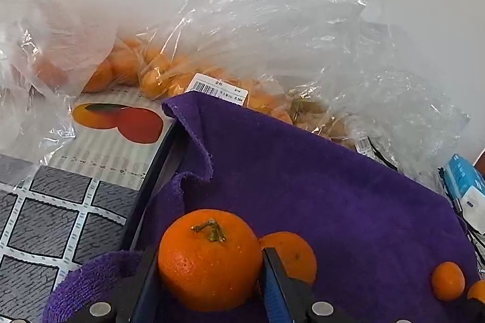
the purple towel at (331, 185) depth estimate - 25.3 cm
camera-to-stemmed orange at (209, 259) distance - 9.5 cm
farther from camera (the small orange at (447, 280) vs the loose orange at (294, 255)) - the small orange
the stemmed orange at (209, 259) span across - 3.9 cm
